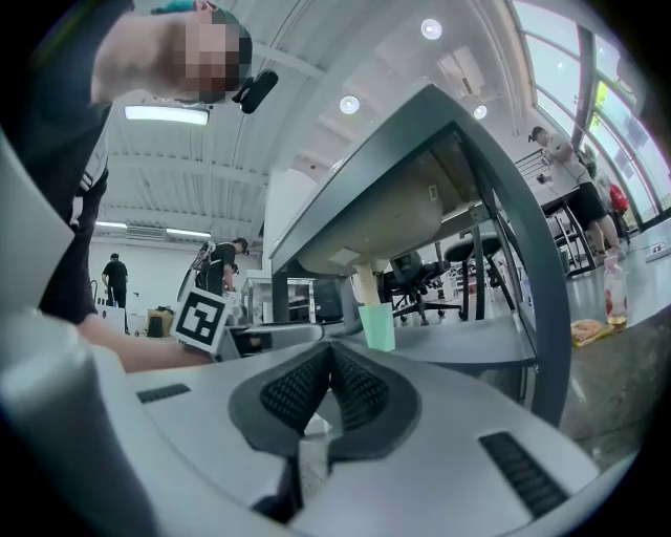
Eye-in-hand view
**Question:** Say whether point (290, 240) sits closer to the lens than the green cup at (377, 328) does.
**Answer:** no

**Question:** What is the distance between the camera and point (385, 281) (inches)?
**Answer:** 48.5 in

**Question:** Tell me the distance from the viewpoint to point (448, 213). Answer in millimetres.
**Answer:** 389 mm

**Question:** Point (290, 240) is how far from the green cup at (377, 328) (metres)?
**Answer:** 0.315 m

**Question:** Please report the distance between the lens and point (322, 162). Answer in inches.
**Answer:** 218.9 in

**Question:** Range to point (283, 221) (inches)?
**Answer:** 76.7 in

